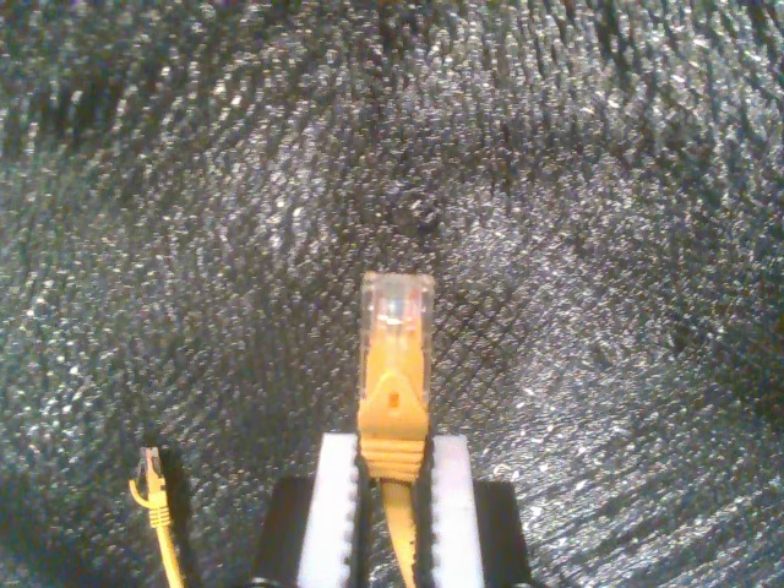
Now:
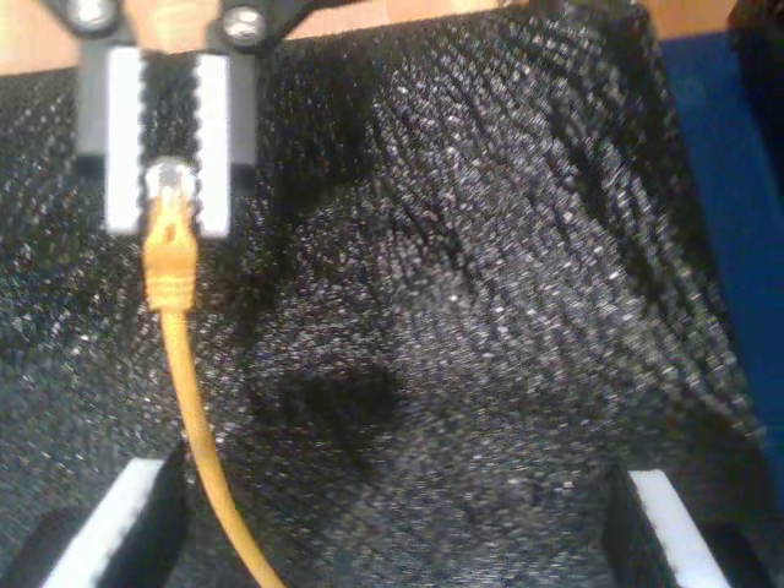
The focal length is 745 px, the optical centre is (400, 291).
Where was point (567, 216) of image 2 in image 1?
out of view
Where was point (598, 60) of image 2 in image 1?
out of view
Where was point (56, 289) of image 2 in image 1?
[122, 59]
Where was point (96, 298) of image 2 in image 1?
[167, 72]
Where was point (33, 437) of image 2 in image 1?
[106, 233]
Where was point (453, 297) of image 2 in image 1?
[602, 93]
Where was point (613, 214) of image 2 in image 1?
out of view
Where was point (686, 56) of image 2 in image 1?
out of view
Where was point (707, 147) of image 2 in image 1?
out of view
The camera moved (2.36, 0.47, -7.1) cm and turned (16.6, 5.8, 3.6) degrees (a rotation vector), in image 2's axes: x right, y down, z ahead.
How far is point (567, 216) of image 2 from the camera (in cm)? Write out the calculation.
Match in image 1: out of view, so can't triangulate
Estimated depth ~ 45.4 cm
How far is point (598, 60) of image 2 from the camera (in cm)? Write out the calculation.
Match in image 1: out of view, so can't triangulate
Estimated depth ~ 47.9 cm
